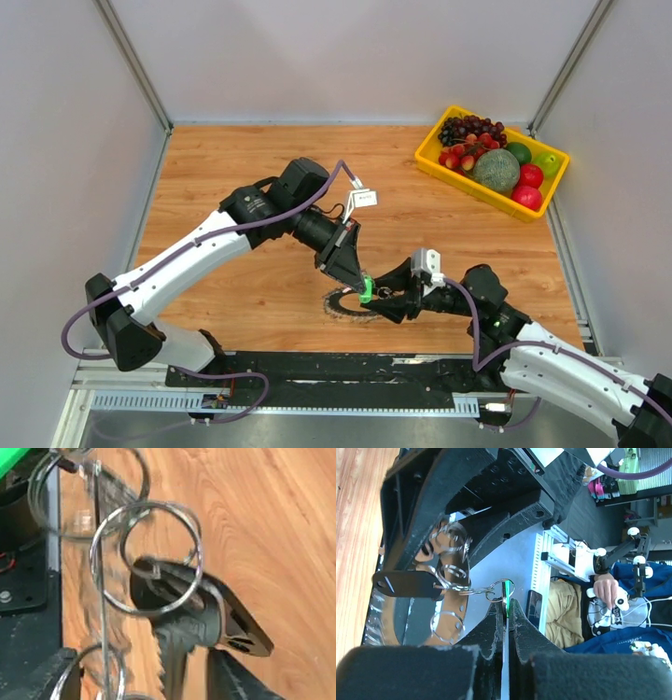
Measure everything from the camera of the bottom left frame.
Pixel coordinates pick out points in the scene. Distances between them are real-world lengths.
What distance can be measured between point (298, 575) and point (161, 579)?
366 mm

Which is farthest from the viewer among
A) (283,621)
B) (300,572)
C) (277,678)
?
(300,572)

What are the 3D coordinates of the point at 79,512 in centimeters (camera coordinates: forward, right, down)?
(55.5, -9.5, -6.6)

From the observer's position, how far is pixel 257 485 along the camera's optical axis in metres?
0.58

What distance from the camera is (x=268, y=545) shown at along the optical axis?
19.92 inches

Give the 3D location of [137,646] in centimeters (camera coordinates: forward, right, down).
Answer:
(41.9, -2.5, 6.0)

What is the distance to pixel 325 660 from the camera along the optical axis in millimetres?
406

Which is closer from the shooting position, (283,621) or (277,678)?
(277,678)

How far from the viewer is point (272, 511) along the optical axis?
1.789 feet

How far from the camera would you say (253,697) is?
0.10 m

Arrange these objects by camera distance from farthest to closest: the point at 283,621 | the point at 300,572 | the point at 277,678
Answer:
the point at 300,572, the point at 283,621, the point at 277,678

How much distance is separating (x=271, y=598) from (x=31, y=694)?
37.1 centimetres

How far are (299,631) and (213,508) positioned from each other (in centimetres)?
18.0

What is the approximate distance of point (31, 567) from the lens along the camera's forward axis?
48.5 centimetres

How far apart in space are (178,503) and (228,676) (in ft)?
1.47

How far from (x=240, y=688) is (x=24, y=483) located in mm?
387

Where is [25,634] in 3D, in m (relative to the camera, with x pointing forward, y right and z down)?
(0.431, -0.121, 0.052)

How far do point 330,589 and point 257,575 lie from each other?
0.07m

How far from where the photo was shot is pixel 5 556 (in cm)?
49.2

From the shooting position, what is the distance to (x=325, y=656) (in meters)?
0.41

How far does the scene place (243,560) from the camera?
49.4 centimetres
